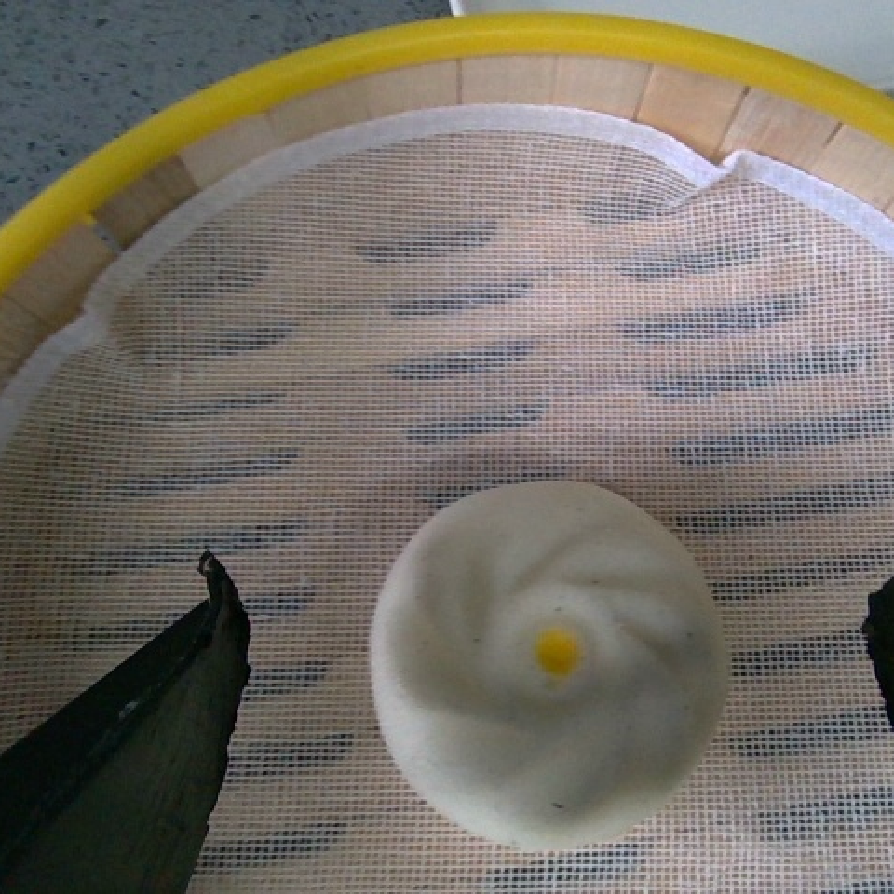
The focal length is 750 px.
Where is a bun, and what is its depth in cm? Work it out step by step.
Location: (548, 658)
Opposite edges: (373, 665), (727, 665)
Size in pixels = 727 - 373 = 354 px
Actual size: about 5.1 cm
Distance = focal length * actual size / size in pixels = 750 * 5.1 / 354 = 10.8 cm
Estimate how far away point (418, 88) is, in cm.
13.1
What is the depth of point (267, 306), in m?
0.145
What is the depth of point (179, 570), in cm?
13.5
